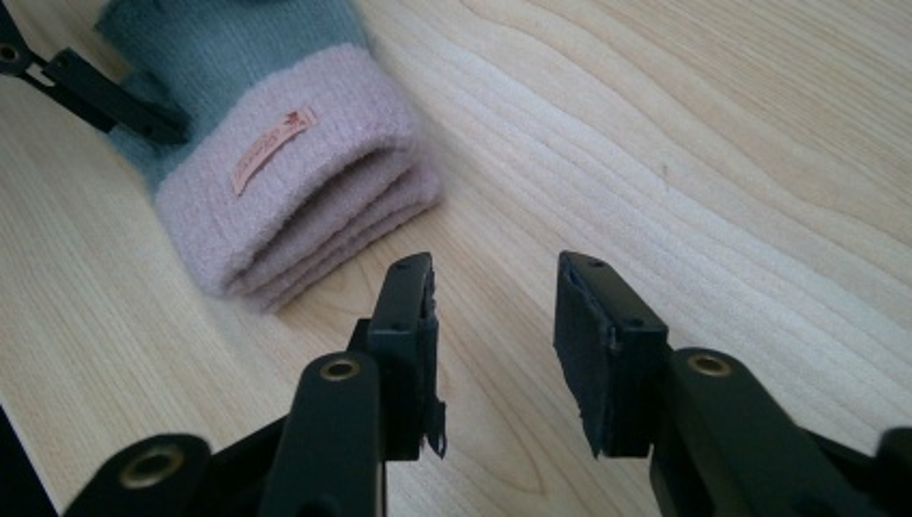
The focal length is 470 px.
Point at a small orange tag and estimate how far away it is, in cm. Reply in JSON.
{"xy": [300, 119], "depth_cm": 13.5}
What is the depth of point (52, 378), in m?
0.165
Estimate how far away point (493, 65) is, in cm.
17.8
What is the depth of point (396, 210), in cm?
15.3
